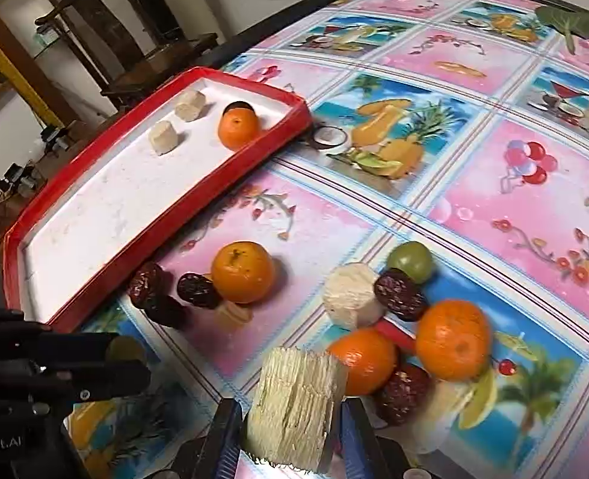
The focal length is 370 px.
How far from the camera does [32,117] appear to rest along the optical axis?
1593 millimetres

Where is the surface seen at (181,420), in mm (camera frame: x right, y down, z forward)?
(-64, 99, 183)

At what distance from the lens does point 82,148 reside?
1.181 meters

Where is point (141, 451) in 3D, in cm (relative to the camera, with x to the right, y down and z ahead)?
(-9.1, 11.9, 17.6)

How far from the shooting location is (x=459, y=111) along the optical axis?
0.272 meters

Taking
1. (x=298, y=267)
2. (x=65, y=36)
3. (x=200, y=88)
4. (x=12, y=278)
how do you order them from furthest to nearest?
(x=65, y=36)
(x=200, y=88)
(x=12, y=278)
(x=298, y=267)

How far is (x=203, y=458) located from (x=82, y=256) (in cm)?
28.0

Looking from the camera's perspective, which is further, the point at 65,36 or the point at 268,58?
the point at 65,36

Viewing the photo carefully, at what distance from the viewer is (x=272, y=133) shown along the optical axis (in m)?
0.268

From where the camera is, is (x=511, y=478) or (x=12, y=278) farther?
(x=12, y=278)

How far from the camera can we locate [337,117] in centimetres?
30.7

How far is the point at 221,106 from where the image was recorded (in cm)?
36.7

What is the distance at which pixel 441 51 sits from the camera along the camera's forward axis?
1.117 feet

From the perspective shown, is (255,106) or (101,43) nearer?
(255,106)

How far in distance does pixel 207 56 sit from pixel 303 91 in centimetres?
22.9

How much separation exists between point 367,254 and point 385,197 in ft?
0.153

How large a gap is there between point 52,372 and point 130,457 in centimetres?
8.7

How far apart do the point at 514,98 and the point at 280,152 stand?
0.211 meters

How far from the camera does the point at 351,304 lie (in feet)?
0.576

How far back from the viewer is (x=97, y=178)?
1.216 feet

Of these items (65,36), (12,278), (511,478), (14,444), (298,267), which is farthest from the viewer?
(65,36)

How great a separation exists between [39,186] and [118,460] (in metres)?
1.761

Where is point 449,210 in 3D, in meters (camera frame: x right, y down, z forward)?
(0.096, -0.021, 0.217)
